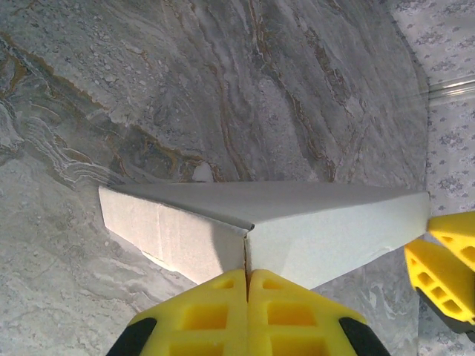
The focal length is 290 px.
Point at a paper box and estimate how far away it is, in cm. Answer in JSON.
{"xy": [307, 231], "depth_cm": 11.4}
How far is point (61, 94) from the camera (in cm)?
17.1
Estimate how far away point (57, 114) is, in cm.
16.9
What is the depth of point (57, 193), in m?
0.168
